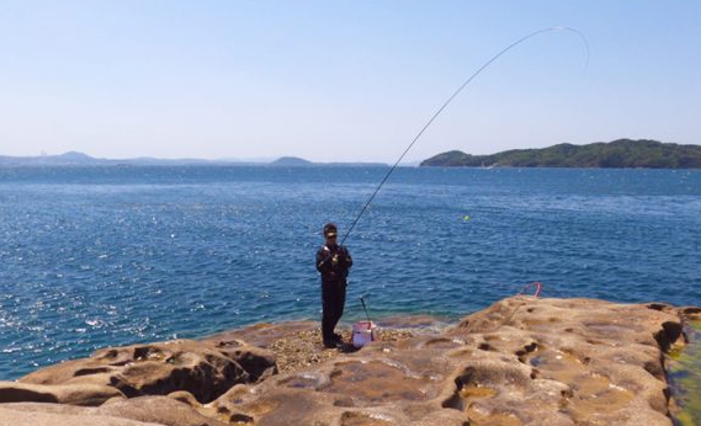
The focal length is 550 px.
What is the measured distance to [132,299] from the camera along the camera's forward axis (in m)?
26.6

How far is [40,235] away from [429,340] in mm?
42945

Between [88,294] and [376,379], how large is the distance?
68.6 feet

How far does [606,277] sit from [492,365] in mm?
23489

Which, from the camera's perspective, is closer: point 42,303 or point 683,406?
point 683,406

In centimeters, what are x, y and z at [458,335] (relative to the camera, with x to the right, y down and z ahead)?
(309, 349, 1537)

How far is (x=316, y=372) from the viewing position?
38.8 ft

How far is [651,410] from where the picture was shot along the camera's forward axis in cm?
977

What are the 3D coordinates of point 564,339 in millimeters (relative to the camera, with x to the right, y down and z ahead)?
(5764, 3399, 14465)

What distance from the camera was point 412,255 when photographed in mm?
38620

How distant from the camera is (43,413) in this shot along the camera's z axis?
6.53m

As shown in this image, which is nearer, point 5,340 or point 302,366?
point 302,366

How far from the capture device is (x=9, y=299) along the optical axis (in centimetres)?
2631

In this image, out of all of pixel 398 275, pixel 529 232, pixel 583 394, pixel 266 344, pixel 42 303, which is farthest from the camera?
pixel 529 232

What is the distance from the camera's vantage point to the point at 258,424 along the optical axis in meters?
9.48

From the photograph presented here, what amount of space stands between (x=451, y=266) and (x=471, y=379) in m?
23.6

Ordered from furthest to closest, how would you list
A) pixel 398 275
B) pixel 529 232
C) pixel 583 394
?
1. pixel 529 232
2. pixel 398 275
3. pixel 583 394

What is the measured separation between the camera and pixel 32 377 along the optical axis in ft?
38.4

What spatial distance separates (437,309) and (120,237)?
1267 inches

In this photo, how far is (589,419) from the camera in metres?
9.60

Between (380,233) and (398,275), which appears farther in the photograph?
(380,233)

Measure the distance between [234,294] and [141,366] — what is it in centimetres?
1530

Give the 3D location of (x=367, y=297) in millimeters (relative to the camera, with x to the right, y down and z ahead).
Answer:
(876, 4199, 27006)
